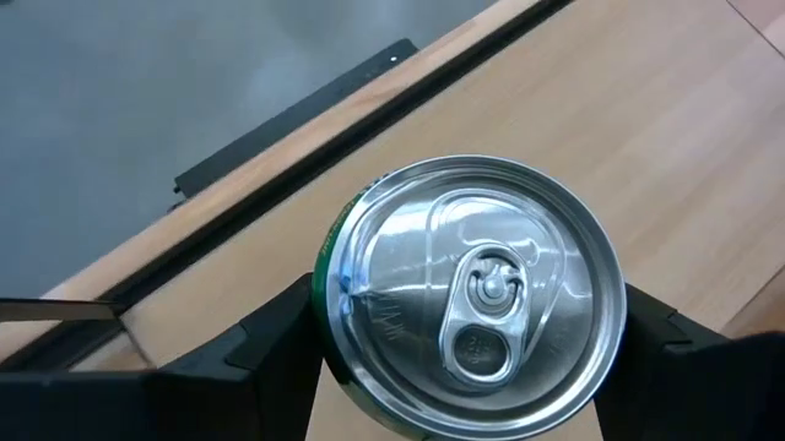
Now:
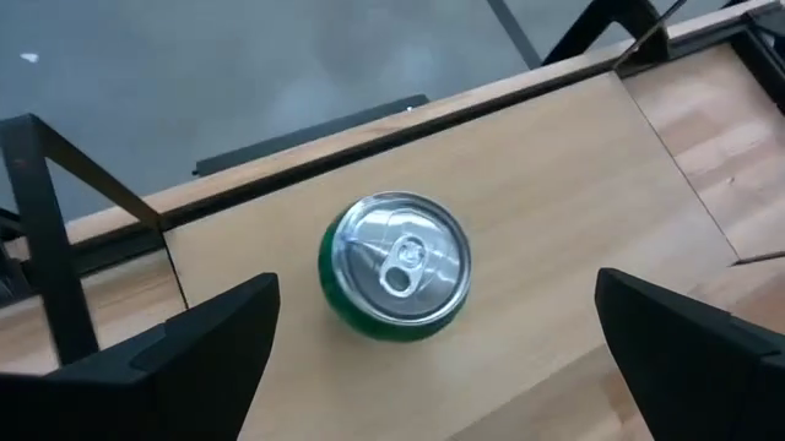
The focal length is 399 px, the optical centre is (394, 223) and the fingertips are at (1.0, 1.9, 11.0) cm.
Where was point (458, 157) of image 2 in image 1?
[487, 111]
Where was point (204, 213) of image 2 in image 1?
[174, 272]
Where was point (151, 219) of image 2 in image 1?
[86, 311]
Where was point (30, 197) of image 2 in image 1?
out of view
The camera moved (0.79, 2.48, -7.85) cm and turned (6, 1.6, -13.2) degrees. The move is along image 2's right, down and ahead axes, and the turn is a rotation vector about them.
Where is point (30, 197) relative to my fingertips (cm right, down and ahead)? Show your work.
Match in image 1: out of view, so can't triangulate
Depth by eye ≈ 15.1 cm
Right of the camera ≈ -14.0 cm
Down from the camera ≈ -1.0 cm
From the fingertips = (right, down, depth) - fingertips = (-14.0, -1.0, 15.1) - (1.0, 1.9, 11.0) = (-15.0, -2.9, 4.1) cm
Between the fingers? no
